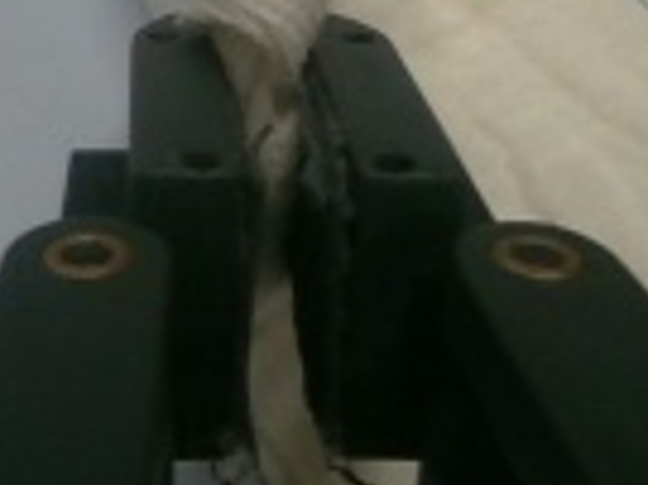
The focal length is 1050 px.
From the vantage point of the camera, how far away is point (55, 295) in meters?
0.072

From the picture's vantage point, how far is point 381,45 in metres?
0.106

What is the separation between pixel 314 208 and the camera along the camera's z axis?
0.304ft

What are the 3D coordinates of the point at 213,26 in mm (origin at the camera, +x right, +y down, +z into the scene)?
(-11, -22, 103)

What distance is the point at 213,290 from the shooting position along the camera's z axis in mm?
85

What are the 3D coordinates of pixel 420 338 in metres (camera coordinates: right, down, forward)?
(0.007, 0.007, 0.087)

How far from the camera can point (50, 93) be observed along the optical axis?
0.390ft

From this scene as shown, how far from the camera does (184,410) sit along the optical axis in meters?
0.086

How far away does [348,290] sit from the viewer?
0.278ft

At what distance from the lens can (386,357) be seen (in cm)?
8.7

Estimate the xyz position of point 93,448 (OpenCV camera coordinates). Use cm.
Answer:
(-1.3, 1.2, 6.0)

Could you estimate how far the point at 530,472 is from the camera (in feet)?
0.222
